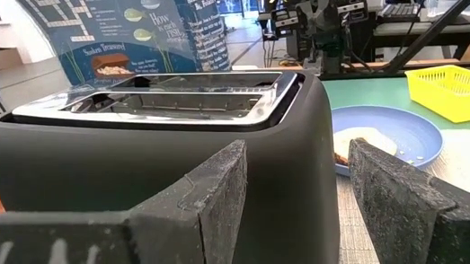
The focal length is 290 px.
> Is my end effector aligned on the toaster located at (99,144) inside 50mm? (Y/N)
N
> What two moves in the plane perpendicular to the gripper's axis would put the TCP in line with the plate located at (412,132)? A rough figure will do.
It's 197mm right and 134mm down.
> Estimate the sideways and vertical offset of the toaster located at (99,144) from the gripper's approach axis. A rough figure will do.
You'd move 109mm left and 20mm down.
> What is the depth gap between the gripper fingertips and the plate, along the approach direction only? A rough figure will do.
Estimated 306mm.
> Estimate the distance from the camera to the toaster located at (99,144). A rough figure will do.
162mm.
